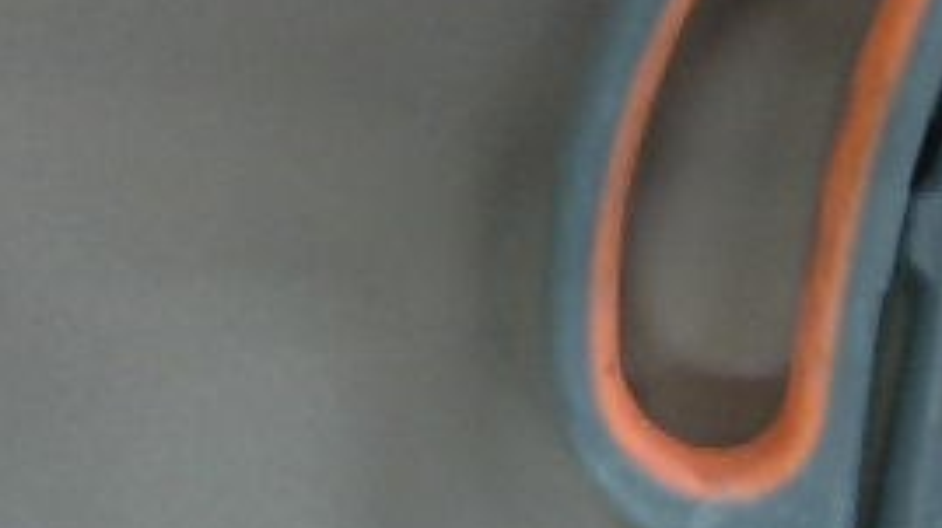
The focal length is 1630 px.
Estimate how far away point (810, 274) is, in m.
0.166
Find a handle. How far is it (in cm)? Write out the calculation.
Position in the image: (754, 515)
Endpoints: (554, 276), (874, 337)
Apparent span = √((874 - 554)² + (337 - 276)²) = 326 px
Real span ≈ 3.3 cm
Distance = focal length · real span / apparent span = 1630 · 3.3 / 326 = 16.5 cm
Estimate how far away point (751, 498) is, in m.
0.161
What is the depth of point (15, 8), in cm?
15.9
